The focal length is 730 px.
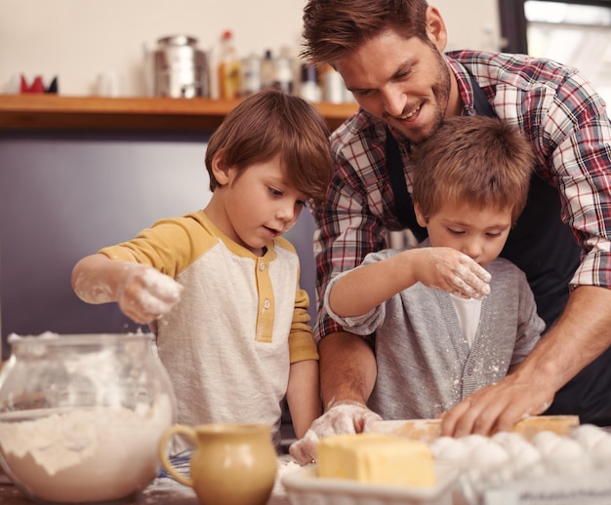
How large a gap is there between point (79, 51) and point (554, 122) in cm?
213

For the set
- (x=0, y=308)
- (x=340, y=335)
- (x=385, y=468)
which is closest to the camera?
(x=385, y=468)

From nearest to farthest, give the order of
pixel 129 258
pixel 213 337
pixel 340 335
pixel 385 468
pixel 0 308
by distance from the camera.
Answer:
pixel 385 468 < pixel 129 258 < pixel 213 337 < pixel 340 335 < pixel 0 308

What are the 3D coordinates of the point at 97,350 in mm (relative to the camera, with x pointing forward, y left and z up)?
(810, 230, -108)

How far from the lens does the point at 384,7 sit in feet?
5.01

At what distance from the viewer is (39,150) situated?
9.71 feet

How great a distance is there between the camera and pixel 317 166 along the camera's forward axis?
4.59ft

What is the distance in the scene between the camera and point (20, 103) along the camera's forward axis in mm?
2697

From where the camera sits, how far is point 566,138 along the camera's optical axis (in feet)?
4.94

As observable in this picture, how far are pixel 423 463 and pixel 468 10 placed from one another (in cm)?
315

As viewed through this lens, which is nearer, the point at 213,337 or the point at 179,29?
the point at 213,337

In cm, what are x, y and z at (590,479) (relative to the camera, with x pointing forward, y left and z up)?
(69, -27, -21)

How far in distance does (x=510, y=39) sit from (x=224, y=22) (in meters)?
1.37

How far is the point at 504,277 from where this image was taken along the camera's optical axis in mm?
1592

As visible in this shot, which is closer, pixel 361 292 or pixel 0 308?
pixel 361 292

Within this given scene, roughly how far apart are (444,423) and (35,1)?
8.74ft

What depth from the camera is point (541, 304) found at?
174cm

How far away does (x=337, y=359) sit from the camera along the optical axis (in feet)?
5.08

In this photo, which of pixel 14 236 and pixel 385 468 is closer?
pixel 385 468

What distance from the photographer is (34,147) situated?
2959mm

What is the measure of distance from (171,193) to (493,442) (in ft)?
8.01

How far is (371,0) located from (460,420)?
0.91 m

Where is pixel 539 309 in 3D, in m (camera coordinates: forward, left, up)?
(1.74, -0.55, -0.14)
